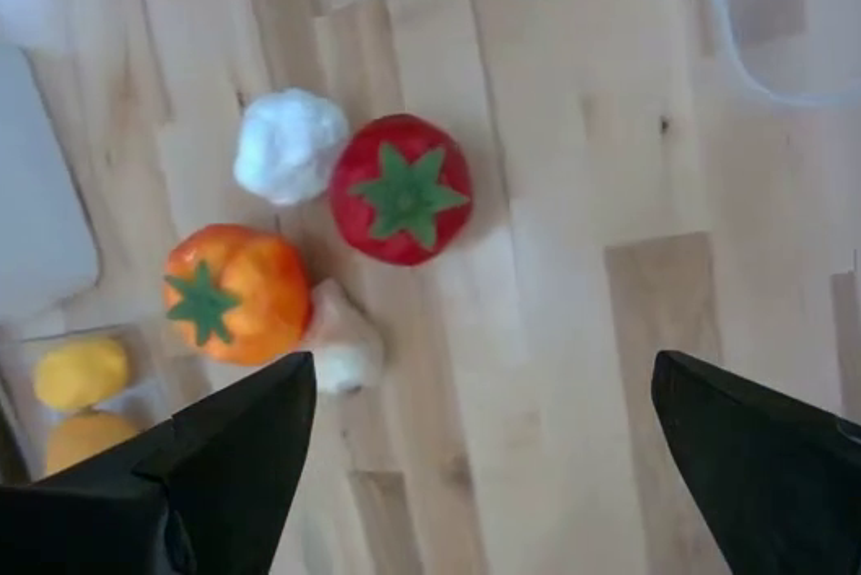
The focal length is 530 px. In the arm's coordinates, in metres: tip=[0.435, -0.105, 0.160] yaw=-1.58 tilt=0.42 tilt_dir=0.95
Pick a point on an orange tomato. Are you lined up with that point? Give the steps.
Orange tomato: pixel (238, 300)
Where the gripper would land: (572, 291)
Gap right in the image ≈ -0.154 m
Gap up in the image ≈ -0.003 m
Image right, in the arm's axes = (cos(yaw), sin(yaw)) = (cos(-1.58), sin(-1.58)) = (-0.009, -1.000)
Image up, in the arm's axes = (-sin(yaw), cos(yaw)) = (1.000, -0.009)
Move = gap right × image right + gap up × image up = -0.154 × (-0.009, -1.000) + (-0.003) × (1.000, -0.009) = (-0.002, 0.154) m
Goal = tip + move = (0.435, -0.105) + (-0.002, 0.154) = (0.433, 0.049) m
Distance to move = √((-0.002)² + 0.154²) = 0.154 m
Lined up (within 0.02 m)? 0.154 ≥ 0.02, so no
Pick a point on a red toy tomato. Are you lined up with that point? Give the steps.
Red toy tomato: pixel (401, 181)
Where the gripper would land: (572, 291)
Gap right in the image ≈ -0.062 m
Gap up in the image ≈ 0.050 m
Image right, in the arm's axes = (cos(yaw), sin(yaw)) = (cos(-1.58), sin(-1.58)) = (-0.009, -1.000)
Image up, in the arm's axes = (-sin(yaw), cos(yaw)) = (1.000, -0.009)
Move = gap right × image right + gap up × image up = -0.062 × (-0.009, -1.000) + 0.050 × (1.000, -0.009) = (0.051, 0.062) m
Goal = tip + move = (0.435, -0.105) + (0.051, 0.062) = (0.486, -0.043) m
Distance to move = √(0.051² + 0.062²) = 0.080 m
Lined up (within 0.02 m)? 0.080 ≥ 0.02, so no
